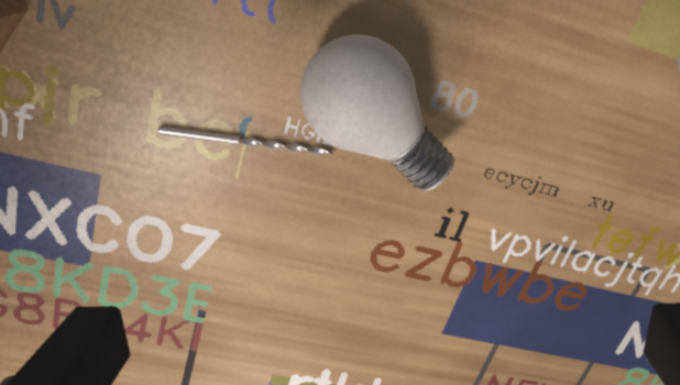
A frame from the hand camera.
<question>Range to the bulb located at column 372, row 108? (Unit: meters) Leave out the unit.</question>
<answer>0.150</answer>
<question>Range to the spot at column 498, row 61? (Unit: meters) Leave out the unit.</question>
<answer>0.181</answer>
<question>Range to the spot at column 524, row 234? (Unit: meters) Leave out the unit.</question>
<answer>0.212</answer>
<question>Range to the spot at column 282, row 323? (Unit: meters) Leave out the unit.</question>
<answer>0.225</answer>
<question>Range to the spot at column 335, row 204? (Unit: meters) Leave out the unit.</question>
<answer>0.202</answer>
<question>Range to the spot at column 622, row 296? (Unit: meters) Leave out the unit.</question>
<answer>0.228</answer>
